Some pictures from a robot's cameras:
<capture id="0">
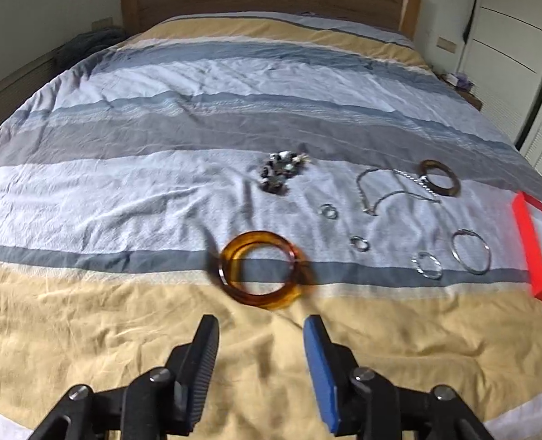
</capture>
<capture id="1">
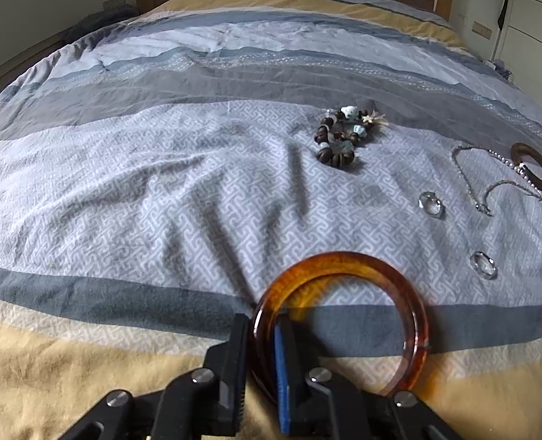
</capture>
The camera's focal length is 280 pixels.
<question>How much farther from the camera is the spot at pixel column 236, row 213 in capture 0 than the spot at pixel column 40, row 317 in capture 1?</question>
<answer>196 mm</answer>
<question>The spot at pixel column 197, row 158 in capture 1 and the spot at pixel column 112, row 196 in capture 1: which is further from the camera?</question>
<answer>the spot at pixel column 197, row 158 in capture 1</answer>
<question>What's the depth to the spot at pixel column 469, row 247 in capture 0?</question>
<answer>about 302 mm</answer>
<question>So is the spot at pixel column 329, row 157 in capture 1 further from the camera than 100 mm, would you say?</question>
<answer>yes</answer>
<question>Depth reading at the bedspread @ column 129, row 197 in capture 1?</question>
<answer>about 153 mm</answer>
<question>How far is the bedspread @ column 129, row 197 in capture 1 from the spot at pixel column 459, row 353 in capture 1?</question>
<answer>about 199 mm</answer>
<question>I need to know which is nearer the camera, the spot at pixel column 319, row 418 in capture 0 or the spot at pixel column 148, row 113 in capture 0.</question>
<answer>the spot at pixel column 319, row 418 in capture 0</answer>
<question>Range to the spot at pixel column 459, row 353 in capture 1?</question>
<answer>about 99 mm</answer>
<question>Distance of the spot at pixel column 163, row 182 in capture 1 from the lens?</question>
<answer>about 161 mm</answer>
